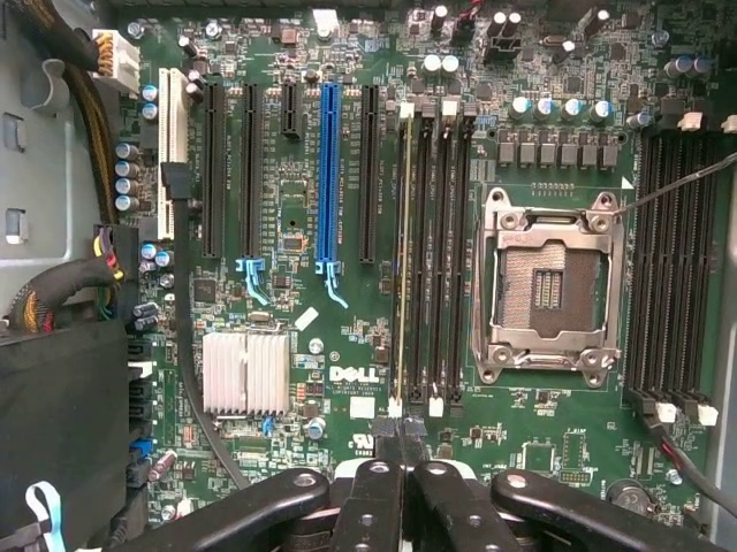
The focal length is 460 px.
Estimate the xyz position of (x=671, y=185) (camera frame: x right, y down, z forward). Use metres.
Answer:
(0.130, -0.041, 0.191)

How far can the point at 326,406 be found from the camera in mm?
248

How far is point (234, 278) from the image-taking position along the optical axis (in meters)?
0.246

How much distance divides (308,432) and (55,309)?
0.133 meters

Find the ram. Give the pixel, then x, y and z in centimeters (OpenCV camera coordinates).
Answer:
(400, 263), at (1.7, -0.9, 23.9)

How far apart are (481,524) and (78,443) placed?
0.183m

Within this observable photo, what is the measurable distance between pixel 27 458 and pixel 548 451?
239 mm

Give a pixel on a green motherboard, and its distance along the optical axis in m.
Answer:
(294, 171), 0.241 m

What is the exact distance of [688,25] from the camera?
0.228m

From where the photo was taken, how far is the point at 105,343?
0.210m

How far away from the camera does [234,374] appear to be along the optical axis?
236mm

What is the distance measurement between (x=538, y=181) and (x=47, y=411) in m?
0.244

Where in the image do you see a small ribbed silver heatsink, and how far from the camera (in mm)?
(244,373), 240 mm

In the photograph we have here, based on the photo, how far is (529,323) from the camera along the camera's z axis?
23.7 cm

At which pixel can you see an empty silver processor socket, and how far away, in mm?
[551, 288], 237 mm

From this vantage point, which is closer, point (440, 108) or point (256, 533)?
point (256, 533)

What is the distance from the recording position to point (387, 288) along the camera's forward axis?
242 millimetres

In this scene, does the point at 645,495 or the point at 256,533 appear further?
the point at 645,495

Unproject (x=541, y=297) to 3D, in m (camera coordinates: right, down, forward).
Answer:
(0.092, 0.008, 0.237)

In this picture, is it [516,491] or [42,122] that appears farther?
[42,122]

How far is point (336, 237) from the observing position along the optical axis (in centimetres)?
24.1
